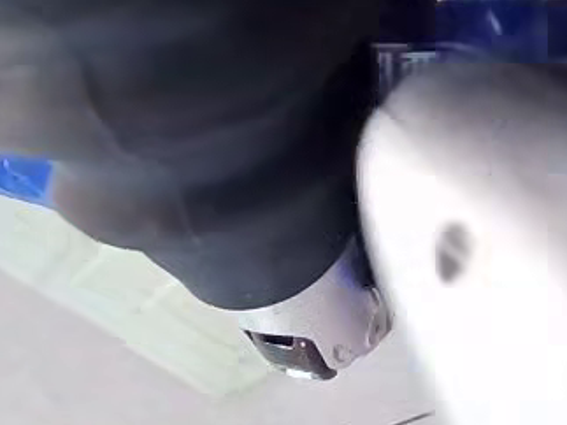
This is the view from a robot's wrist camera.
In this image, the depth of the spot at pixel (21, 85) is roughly 2 inches.
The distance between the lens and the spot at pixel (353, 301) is 4 inches.
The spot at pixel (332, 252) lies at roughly 4 inches from the camera.
